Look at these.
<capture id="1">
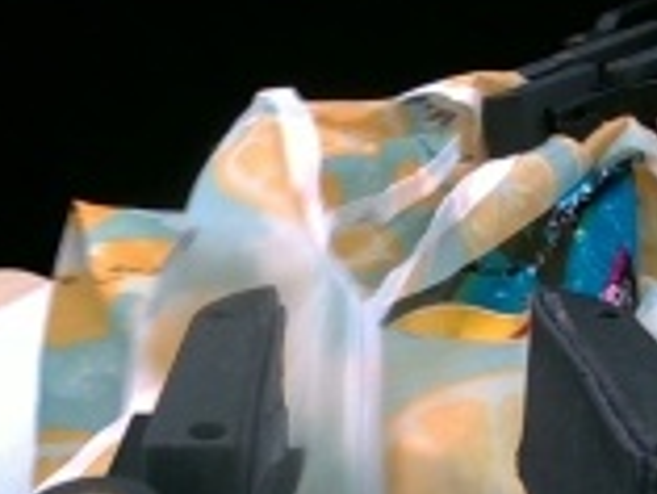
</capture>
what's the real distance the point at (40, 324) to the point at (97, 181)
The Euclidean distance from the point at (40, 324) to the point at (97, 181) measures 0.95m.
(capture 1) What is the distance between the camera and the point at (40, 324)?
The distance between the camera and the point at (40, 324) comes out to 0.56m.
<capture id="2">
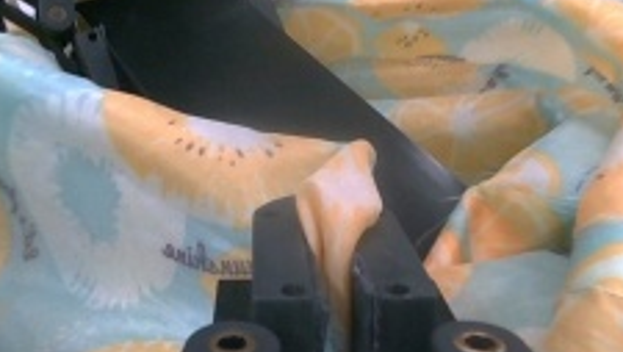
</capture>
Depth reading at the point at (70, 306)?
The image puts the point at (70, 306) at a depth of 0.13m.
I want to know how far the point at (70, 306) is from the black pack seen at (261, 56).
The distance separating the point at (70, 306) and the black pack seen at (261, 56) is roughly 0.10m.
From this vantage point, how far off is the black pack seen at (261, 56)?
In this image, the depth of the black pack seen at (261, 56) is roughly 0.20m.
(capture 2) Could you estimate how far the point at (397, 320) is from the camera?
The distance between the camera and the point at (397, 320) comes out to 0.08m.
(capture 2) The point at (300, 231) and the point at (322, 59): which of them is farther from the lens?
Comparing the point at (322, 59) and the point at (300, 231), the more distant object is the point at (322, 59).
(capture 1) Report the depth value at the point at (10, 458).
The point at (10, 458) lies at roughly 0.43m from the camera.
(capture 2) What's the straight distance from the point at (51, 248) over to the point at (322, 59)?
The distance from the point at (51, 248) to the point at (322, 59) is 0.12m.
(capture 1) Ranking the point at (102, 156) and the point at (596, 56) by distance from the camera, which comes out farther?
In terms of distance to the camera, between the point at (102, 156) and the point at (596, 56) the larger belongs to the point at (102, 156).
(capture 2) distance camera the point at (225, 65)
In camera coordinates, the point at (225, 65) has a depth of 0.19m.
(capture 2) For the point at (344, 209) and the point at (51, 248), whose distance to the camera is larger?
Between the point at (344, 209) and the point at (51, 248), the greater distance from the camera belongs to the point at (51, 248).
